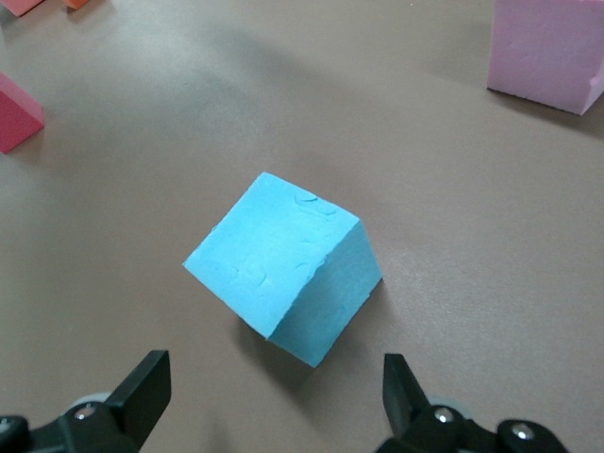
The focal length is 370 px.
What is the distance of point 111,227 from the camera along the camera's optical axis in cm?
29.7

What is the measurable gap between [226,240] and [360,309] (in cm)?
8.0

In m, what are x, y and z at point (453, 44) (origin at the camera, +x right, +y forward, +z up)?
(0.114, 0.276, 0.140)

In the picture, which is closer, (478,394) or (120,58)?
(478,394)

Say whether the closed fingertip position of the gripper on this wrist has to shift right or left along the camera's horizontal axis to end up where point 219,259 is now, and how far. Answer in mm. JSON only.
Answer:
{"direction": "left", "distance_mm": 27}

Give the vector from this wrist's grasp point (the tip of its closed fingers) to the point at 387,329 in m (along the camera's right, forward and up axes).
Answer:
(0.053, 0.020, 0.008)

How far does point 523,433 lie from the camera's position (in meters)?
0.094

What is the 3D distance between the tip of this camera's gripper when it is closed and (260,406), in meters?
0.039

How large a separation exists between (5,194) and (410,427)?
454 millimetres

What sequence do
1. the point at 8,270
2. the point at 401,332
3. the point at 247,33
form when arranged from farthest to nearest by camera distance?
the point at 247,33 > the point at 8,270 > the point at 401,332

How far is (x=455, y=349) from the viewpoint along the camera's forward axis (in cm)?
16.9

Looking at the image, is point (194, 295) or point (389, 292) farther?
point (194, 295)

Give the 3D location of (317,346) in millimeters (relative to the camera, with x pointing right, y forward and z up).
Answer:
(6, 175, -57)

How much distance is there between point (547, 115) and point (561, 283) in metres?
0.109

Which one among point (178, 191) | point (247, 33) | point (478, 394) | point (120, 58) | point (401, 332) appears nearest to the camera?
point (478, 394)

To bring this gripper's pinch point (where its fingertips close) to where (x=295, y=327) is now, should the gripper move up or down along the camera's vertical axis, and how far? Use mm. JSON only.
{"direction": "up", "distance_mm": 19}

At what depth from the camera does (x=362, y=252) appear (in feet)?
0.546

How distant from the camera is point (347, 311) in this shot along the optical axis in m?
0.184

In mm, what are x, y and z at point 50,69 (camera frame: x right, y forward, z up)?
(-370, 527, 231)

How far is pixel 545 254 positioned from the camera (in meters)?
0.177

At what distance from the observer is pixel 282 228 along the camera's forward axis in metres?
0.158

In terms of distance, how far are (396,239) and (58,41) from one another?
65.3 centimetres

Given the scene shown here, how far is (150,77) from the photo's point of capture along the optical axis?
16.15 inches

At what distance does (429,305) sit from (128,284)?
202 millimetres

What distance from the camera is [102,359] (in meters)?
0.232

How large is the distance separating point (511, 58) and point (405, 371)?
0.199m

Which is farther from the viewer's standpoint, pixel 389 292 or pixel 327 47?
pixel 327 47
